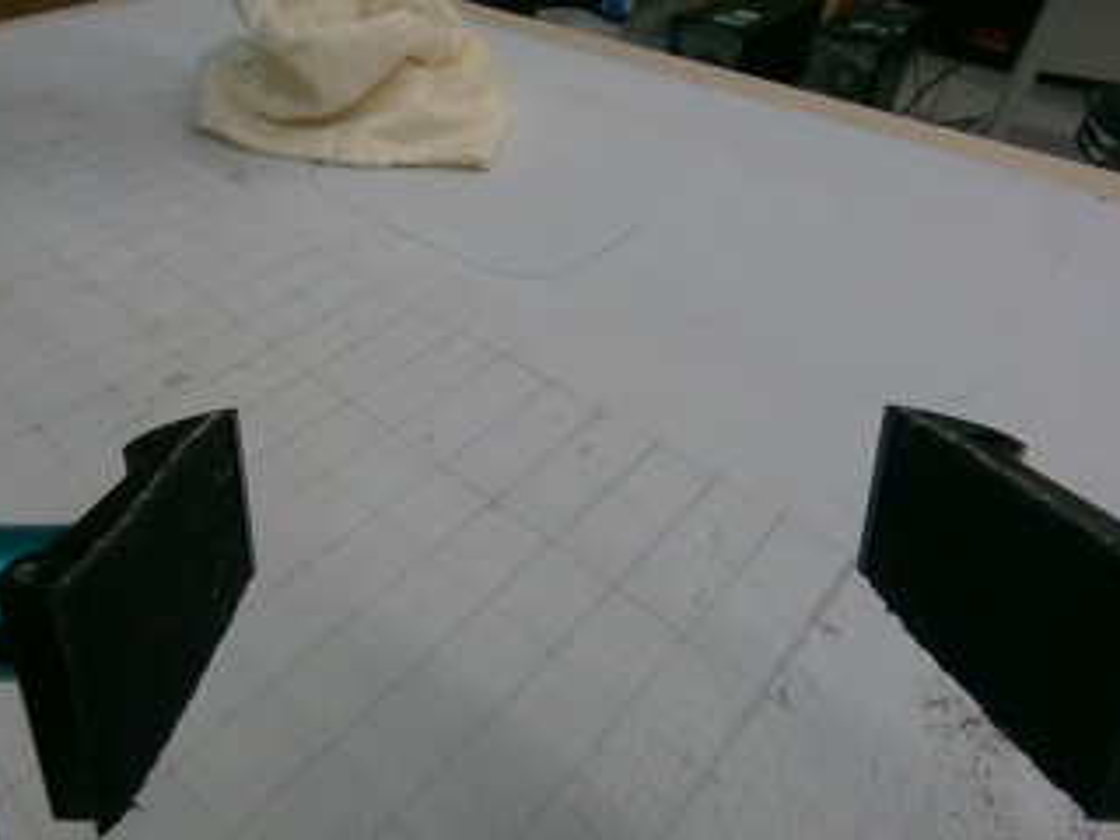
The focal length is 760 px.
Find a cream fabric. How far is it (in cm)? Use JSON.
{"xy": [358, 78], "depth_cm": 34.9}
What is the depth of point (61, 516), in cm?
19.7
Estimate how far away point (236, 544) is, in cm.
9.7
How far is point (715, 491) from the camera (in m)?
0.20
